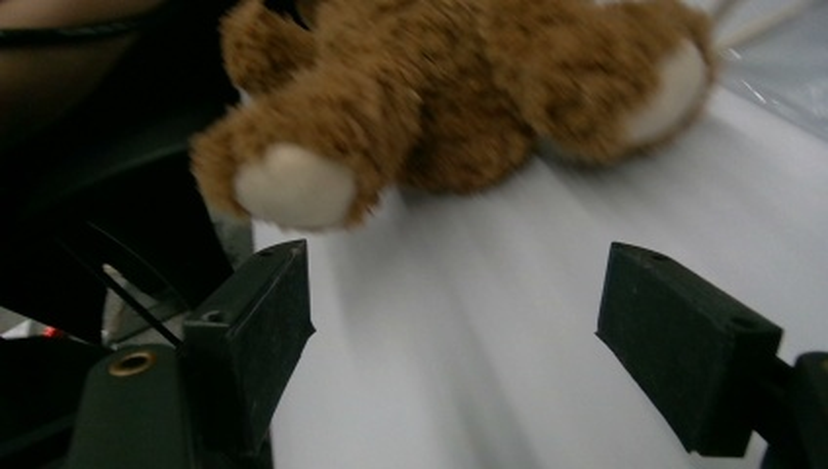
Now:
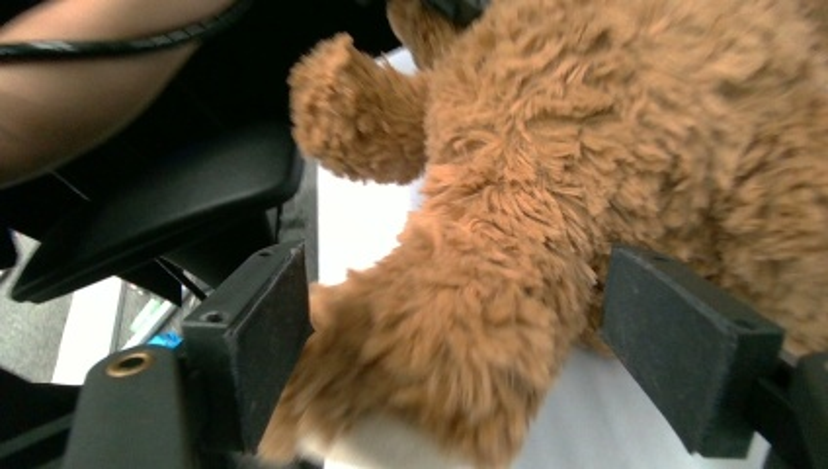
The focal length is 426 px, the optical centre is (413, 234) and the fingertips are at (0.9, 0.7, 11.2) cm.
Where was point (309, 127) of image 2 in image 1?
[236, 58]
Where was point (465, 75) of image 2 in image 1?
[338, 4]
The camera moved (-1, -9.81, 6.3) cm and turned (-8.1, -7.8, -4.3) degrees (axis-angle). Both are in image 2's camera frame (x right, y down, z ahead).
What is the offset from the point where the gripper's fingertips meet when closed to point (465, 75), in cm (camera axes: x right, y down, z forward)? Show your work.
In image 1: (338, 4)
Lens distortion: small
Corrected for the turn = (338, 4) rotated by (8.1, 7.8, 4.3) degrees = (414, -81)
Disparity in y = -81 - 75 = -156 px
Pixels from centre = -81 - 234 = -315 px
Depth = (focal length * move down - pixels from centre * move ahead) / disparity = (426 * (-9.81) - (-315) * 6.3) / (-156) = (-4179.06 - (-1984.5)) / (-156) = -2194.56 / (-156) = 14.1 cm
Right of the camera = (x - centre x) * depth / focal length = (465 - 413) * 14.1 / 426 = 1.7 cm
Down from the camera = (y - centre y) * depth / focal length = (75 - 234) * 14.1 / 426 = -5.3 cm
From the fingertips = (right, down, depth) - fingertips = (1.7, -5.3, 14.1) - (0.9, 0.7, 11.2) = (0.8, -6.0, 2.9) cm
Between the fingers? no
